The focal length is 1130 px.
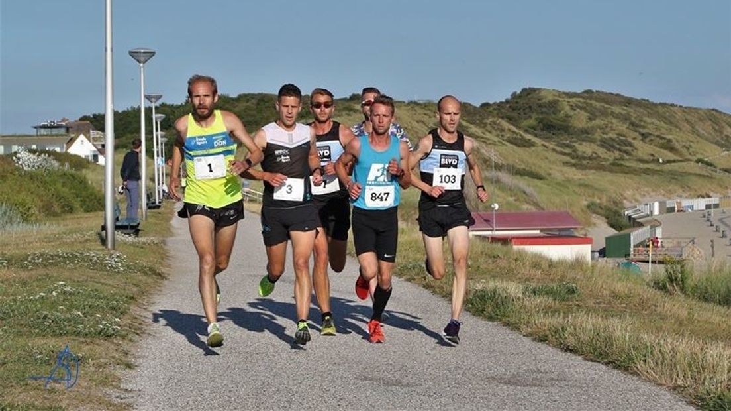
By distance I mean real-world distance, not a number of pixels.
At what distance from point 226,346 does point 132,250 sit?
11669 millimetres

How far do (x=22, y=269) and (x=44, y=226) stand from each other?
1769 cm

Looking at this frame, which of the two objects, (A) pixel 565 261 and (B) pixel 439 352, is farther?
(A) pixel 565 261

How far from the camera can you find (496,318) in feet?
40.1

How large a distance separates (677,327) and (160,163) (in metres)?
53.2

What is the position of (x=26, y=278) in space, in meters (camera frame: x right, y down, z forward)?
(-4.40, 0.95, 14.66)

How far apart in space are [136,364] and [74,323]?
1494 mm

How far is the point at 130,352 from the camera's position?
383 inches

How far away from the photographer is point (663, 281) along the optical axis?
75.4ft

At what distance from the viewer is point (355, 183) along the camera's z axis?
1019cm

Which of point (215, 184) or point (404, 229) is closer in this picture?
point (215, 184)

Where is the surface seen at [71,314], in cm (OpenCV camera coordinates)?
(-286, 106, 1100)

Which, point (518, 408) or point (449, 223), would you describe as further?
point (449, 223)

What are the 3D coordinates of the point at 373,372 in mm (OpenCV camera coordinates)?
(60, 1317, 8953)

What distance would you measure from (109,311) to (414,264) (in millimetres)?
7771

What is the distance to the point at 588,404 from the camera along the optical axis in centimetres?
774

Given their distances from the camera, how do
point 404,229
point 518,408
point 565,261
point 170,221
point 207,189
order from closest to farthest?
point 518,408 → point 207,189 → point 565,261 → point 404,229 → point 170,221

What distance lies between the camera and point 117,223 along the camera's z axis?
26.5m

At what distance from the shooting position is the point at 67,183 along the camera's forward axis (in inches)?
1903

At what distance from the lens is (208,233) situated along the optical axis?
9.86 meters

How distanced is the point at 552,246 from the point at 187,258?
25123mm

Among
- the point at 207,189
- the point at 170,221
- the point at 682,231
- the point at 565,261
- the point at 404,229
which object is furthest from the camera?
the point at 682,231

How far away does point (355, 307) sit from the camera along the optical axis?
13773mm
